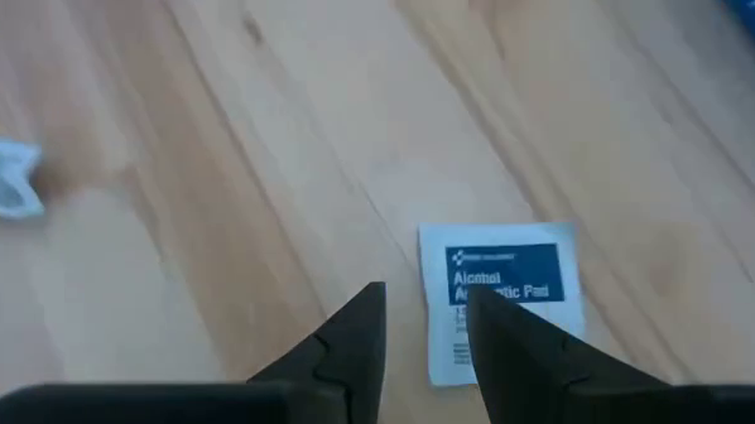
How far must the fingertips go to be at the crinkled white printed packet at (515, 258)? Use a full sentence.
The gap from the gripper tips to the crinkled white printed packet at (515, 258) is around 0.041 m.
